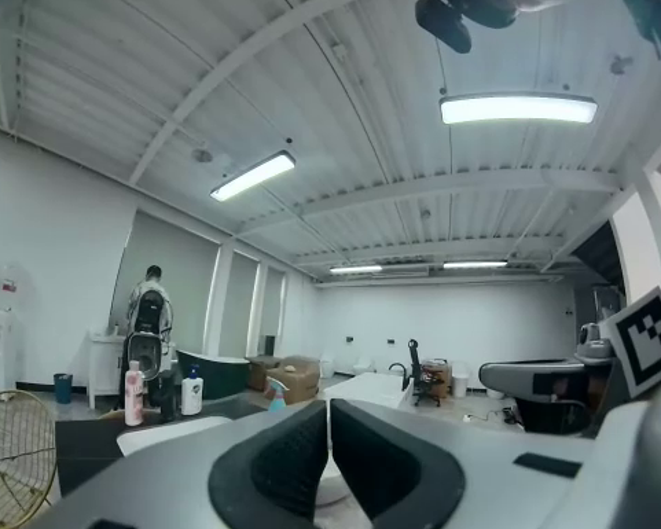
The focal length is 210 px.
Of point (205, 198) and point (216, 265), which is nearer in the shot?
point (205, 198)

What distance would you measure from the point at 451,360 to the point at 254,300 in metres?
4.54

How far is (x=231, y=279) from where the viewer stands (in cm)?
363.9

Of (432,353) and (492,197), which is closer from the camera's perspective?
(492,197)

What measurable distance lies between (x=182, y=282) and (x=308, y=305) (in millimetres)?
3367

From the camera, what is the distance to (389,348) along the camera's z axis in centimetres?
468.6

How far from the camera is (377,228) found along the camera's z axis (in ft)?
11.25

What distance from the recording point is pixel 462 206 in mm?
2565

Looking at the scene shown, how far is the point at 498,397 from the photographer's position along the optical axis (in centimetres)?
294.4

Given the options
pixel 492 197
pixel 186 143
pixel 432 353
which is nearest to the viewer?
pixel 186 143

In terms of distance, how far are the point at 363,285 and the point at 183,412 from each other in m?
4.91

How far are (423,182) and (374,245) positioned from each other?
1.94m

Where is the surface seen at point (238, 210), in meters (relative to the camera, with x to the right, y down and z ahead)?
(-1.470, -0.891, 3.165)

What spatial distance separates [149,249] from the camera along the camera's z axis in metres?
2.43

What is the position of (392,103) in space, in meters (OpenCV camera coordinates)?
(0.492, -1.292, 1.442)

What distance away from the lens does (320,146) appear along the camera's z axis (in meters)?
1.94

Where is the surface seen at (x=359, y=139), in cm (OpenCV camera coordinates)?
(27.3, -118.0, 182.9)

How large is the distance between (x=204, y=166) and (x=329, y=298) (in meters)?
4.44

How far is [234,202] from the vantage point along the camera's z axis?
2.93 meters

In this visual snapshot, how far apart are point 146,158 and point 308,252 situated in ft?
11.30

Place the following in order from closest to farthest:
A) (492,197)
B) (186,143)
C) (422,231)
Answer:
(186,143) < (492,197) < (422,231)

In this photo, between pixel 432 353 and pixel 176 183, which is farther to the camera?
pixel 432 353

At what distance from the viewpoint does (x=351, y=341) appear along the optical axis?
5.15 metres
